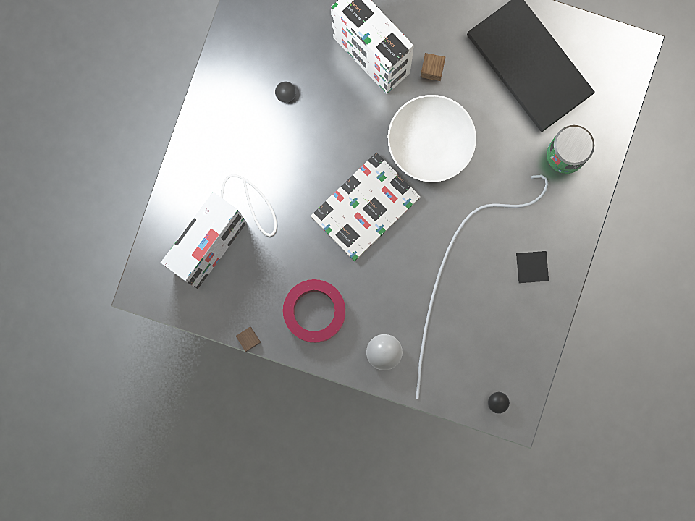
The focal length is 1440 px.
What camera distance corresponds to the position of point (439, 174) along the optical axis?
2.688m

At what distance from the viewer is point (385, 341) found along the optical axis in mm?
2622

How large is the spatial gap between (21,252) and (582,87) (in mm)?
1541

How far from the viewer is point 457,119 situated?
2696mm

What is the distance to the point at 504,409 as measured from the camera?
8.648 ft

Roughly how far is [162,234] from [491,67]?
0.698 m

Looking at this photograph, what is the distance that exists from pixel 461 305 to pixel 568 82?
466 mm

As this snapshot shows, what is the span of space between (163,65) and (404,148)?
1085 mm

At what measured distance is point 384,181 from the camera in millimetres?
2688

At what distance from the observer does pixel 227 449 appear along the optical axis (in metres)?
3.498

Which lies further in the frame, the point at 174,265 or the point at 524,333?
the point at 524,333

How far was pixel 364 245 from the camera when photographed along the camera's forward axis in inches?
105.39

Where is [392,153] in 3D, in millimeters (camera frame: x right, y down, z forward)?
(84, -200, 2667)

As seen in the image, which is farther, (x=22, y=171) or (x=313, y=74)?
(x=22, y=171)

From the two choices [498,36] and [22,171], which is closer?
[498,36]

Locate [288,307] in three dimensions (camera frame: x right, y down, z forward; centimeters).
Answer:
(-10.8, 8.7, 264.2)

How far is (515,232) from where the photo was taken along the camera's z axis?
269.8cm
